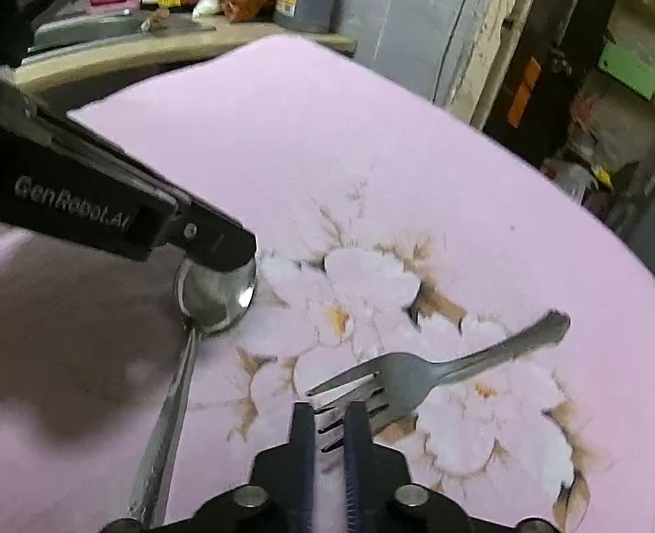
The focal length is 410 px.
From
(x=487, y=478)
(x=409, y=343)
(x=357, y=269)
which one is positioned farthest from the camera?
(x=357, y=269)

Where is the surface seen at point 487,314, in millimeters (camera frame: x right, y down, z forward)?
(91, 26, 221)

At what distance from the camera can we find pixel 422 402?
173 mm

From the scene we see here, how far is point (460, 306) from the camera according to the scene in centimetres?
22.1

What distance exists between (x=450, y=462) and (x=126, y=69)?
544 mm

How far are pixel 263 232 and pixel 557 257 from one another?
20.7 centimetres

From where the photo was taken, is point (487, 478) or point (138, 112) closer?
point (487, 478)

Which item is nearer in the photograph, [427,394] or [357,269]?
[427,394]

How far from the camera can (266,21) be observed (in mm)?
693

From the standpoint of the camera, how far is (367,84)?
0.379 m

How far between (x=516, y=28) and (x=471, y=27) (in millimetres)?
93

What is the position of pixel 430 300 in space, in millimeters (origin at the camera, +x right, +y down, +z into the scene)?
(57, 18, 222)

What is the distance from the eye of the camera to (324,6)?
645 millimetres

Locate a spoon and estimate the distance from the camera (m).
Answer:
(215,298), 0.190 m

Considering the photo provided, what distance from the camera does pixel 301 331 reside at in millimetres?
194

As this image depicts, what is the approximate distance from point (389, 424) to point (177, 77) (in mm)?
371

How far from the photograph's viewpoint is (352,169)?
0.998 feet

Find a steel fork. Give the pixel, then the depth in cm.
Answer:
(454, 372), 18.9 cm

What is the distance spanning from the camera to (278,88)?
0.363m
